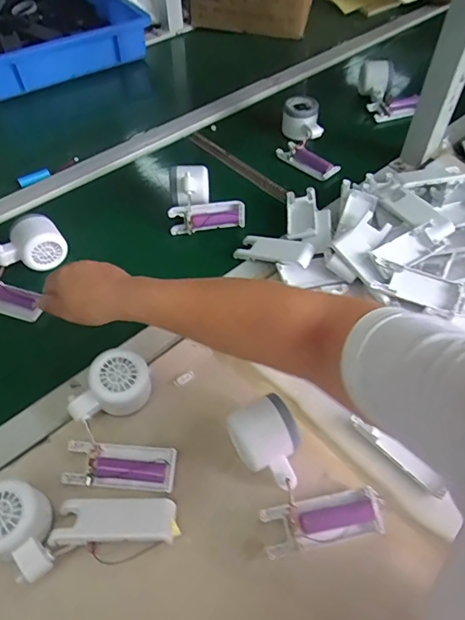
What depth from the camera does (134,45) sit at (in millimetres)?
892

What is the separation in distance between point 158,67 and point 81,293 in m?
0.873

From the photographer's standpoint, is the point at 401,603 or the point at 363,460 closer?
the point at 401,603

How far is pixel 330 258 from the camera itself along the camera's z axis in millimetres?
543

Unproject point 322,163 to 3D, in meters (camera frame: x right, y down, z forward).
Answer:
(0.143, -0.232, 0.687)

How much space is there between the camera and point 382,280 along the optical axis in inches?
20.46

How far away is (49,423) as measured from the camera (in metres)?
0.454

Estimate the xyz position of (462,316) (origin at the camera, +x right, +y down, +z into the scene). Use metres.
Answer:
(0.270, 0.008, 0.510)

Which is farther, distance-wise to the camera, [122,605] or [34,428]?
[34,428]

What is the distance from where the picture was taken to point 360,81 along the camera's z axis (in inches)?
32.01

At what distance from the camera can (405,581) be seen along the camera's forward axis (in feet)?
1.208

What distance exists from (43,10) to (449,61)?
92.6cm

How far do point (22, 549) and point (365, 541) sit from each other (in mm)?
290

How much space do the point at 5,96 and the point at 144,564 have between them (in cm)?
85.0

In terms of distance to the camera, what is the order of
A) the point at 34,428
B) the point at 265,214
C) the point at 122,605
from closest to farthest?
the point at 122,605 < the point at 34,428 < the point at 265,214

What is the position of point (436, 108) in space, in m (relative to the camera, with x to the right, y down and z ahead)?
(0.311, -0.308, 0.663)

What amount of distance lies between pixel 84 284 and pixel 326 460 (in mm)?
289

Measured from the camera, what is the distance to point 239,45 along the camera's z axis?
979mm

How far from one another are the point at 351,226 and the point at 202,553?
40.8 cm

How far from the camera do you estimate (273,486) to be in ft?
1.315

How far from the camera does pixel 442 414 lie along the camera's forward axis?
0.246 metres

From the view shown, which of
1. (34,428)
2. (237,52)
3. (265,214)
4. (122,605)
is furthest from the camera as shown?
(237,52)

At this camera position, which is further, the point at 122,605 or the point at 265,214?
the point at 265,214
